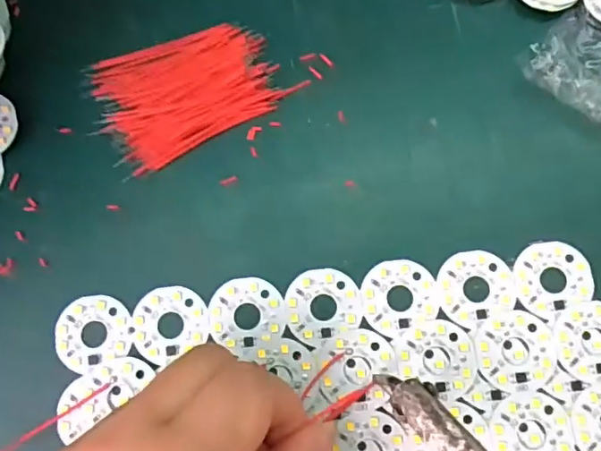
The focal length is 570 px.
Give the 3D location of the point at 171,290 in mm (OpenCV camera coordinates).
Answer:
(-53, 26, 230)

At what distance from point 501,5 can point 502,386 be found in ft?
0.537

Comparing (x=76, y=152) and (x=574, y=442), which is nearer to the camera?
(x=574, y=442)

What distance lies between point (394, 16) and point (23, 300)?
20.1cm

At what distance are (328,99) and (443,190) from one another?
6.3 cm

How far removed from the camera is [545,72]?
0.766 feet

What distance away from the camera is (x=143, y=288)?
231 mm

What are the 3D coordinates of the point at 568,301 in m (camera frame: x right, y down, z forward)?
(0.106, 0.030, 0.224)

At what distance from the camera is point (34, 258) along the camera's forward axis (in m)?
0.234

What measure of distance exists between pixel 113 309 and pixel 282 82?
0.118 meters

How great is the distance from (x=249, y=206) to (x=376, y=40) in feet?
0.309

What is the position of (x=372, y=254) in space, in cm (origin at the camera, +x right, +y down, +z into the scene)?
(2.9, 1.2, 23.1)

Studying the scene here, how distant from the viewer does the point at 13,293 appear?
0.231 meters

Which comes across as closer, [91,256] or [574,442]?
[574,442]

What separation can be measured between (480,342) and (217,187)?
0.403ft

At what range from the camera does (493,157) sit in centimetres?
23.8

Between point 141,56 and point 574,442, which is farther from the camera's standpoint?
point 141,56

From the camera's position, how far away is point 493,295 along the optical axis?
0.226 m

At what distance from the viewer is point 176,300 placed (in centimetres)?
22.9

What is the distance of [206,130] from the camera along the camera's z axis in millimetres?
242

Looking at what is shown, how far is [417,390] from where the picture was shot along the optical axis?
184 mm
